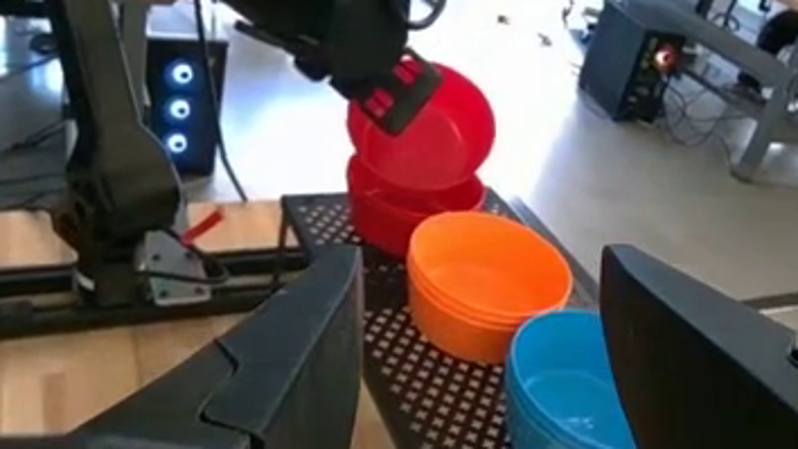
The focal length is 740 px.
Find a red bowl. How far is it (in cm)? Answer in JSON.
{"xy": [429, 156], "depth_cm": 62.3}
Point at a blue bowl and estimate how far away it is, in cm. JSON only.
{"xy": [560, 375], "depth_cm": 49.7}
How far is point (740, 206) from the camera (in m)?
3.193
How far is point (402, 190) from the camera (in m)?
0.600
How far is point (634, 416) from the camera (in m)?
0.094
